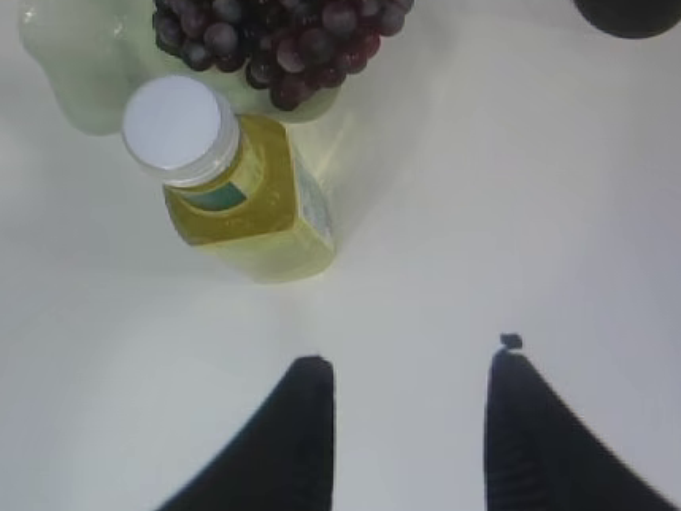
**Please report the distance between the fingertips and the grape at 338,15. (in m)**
0.324 m

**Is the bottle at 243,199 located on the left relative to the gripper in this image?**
yes

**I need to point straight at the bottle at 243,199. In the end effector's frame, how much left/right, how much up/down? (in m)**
left by 0.070 m and down by 0.044 m

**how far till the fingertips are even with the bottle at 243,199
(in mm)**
219 mm

